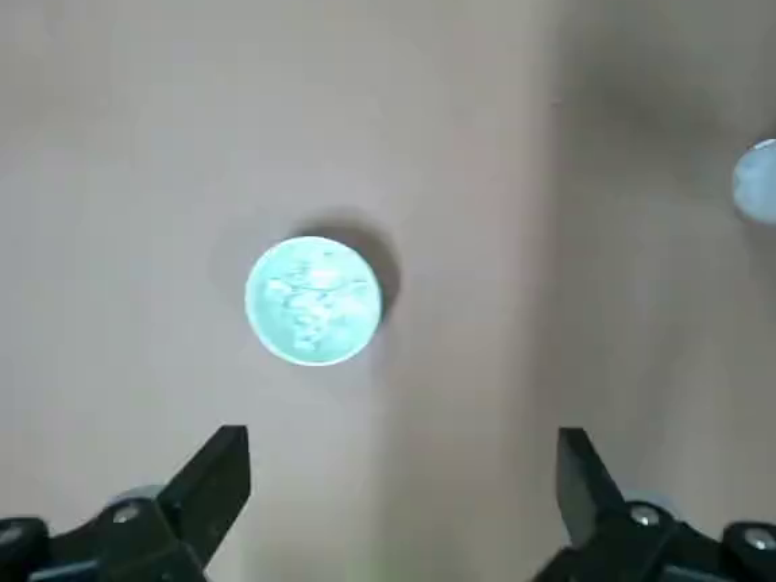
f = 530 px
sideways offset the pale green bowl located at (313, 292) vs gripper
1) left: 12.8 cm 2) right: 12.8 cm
1)
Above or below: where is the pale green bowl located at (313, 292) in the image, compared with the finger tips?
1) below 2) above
2)
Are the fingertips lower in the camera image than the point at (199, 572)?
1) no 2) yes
1)
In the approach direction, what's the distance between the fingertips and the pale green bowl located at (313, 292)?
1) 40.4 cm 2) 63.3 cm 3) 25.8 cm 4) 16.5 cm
1)
